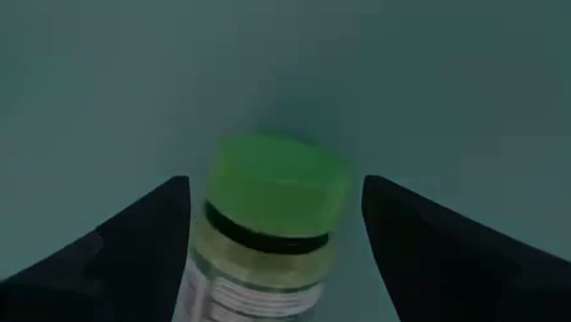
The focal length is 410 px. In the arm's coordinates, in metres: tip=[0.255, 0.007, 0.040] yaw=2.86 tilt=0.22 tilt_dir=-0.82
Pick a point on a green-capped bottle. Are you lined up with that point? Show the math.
Green-capped bottle: at (265, 236)
Going straight down, the gripper lands at: (284, 171)
Gap right in the picture ≈ -0.006 m
Gap up in the picture ≈ -0.020 m
Picture right, in the arm's axes = (cos(yaw), sin(yaw)) = (cos(2.86), sin(2.86)) = (-0.961, 0.278)
Picture up, in the arm's axes = (-sin(yaw), cos(yaw)) = (-0.278, -0.961)
Move = gap right × picture right + gap up × picture up = -0.006 × (-0.961, 0.278) + (-0.020) × (-0.278, -0.961) = (0.011, 0.018) m
Goal = tip + move = (0.255, 0.007) + (0.011, 0.018) = (0.266, 0.025) m
Distance to move = √(0.011² + 0.018²) = 0.021 m
Lined up (within 0.02 m)? 0.021 ≥ 0.02, so no
